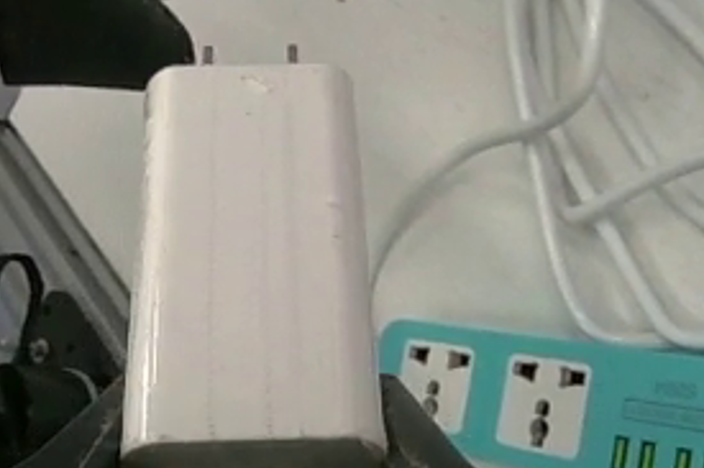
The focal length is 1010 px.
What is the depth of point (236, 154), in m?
0.127
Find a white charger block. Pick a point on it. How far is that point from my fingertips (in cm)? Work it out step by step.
Where the fingertips would meet: at (265, 397), depth ≈ 14.9 cm
White charger block: at (252, 443), depth ≈ 10.6 cm
Ahead = object depth - fingertip depth = 10.6 - 14.9 = -4.3 cm
Right of the fingertips ≈ 0.0 cm
Down from the fingertips ≈ 0.0 cm
Distance = √(ahead² + right² + down²) = √((-4.3)² + 0.0² + 0.0²) = 4.3 cm
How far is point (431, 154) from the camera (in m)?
0.458
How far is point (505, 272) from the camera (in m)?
0.418
